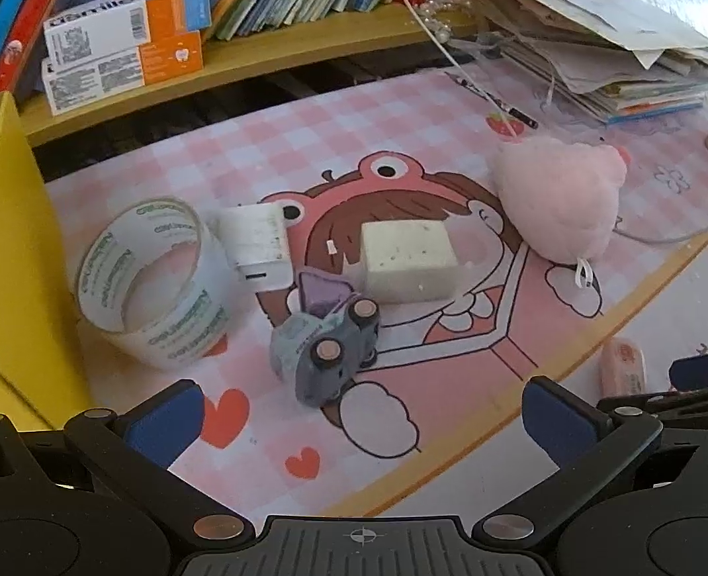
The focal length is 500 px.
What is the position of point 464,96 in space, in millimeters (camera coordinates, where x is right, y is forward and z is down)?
(112, 468, -194)

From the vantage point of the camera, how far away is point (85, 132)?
0.42 metres

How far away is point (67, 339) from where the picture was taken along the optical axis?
9.07 inches

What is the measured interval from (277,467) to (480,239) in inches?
8.01

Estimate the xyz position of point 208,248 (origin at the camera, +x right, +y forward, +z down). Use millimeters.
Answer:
(-70, 231, -19)

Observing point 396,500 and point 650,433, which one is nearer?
point 650,433

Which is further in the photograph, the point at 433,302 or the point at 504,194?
the point at 504,194

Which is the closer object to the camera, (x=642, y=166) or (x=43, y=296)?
(x=43, y=296)

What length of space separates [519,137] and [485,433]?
0.29 metres

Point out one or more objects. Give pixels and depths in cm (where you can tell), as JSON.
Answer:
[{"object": "grey toy car", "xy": [329, 356], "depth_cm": 21.7}, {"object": "yellow cardboard box", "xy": [14, 269], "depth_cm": 17.4}, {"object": "clear tape roll", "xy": [151, 284]}, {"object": "pink plush toy", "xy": [558, 196], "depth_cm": 27.7}, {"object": "cream sponge block", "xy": [407, 259], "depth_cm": 27.6}, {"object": "white charger block", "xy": [257, 243], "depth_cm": 28.4}]

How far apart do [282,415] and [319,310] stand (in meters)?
0.06

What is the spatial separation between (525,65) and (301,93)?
27.8 cm

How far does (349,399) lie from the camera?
252 millimetres

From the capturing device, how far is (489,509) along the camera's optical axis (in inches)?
8.45

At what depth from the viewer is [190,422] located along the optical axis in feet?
0.41

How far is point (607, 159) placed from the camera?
10.73 inches

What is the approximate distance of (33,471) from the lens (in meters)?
0.07

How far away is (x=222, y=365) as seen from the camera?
261mm
